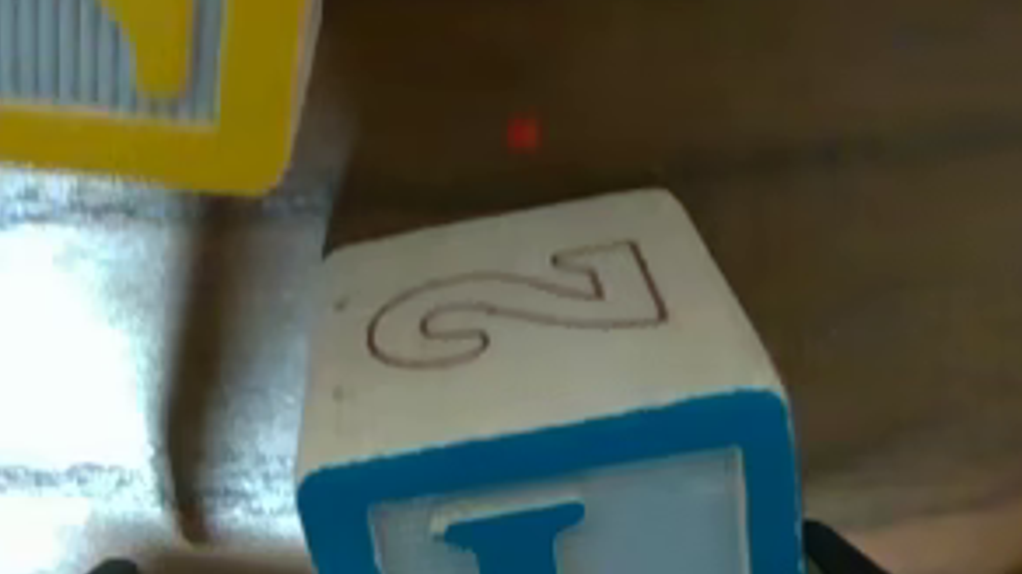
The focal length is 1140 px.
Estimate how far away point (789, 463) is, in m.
0.068
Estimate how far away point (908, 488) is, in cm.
10.7
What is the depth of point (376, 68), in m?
0.088
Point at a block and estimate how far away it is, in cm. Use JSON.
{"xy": [551, 495], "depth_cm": 6.8}
